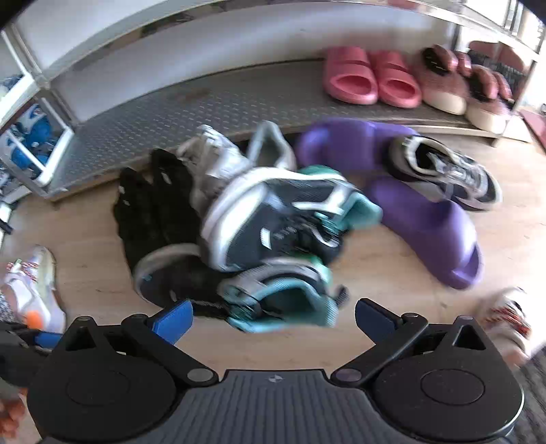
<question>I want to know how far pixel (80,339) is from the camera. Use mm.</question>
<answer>64 mm</answer>
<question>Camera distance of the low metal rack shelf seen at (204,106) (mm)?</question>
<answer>463 mm</answer>
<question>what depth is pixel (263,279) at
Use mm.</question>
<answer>256 mm</answer>
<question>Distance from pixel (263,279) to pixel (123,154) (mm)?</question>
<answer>443 mm</answer>
